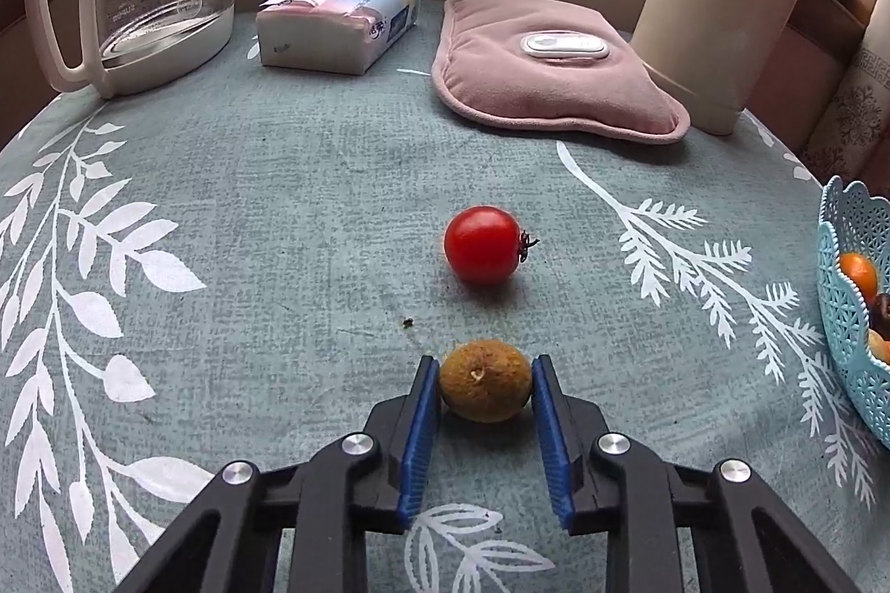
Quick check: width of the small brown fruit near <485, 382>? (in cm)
In reality, the small brown fruit near <485, 382> is 2.6 cm wide.
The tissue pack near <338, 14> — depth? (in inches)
The camera sees the tissue pack near <338, 14> at a depth of 8.5 in.
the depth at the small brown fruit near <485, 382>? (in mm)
The small brown fruit near <485, 382> is at a depth of 106 mm.
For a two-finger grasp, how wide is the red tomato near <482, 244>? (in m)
Measured across, the red tomato near <482, 244> comes to 0.030 m.
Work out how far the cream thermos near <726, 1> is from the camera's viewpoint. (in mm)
From the viewpoint of this photo, the cream thermos near <726, 1> is 219 mm away.
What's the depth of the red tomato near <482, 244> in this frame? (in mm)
The camera is separated from the red tomato near <482, 244> by 144 mm.
